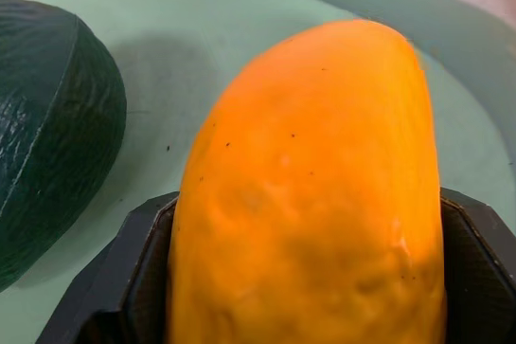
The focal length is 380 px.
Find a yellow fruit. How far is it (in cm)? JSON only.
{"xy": [307, 298], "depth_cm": 5.7}
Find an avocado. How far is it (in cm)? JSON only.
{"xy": [42, 91], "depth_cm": 9.6}
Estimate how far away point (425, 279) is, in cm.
6.3
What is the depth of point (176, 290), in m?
0.07
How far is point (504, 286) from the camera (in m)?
0.06
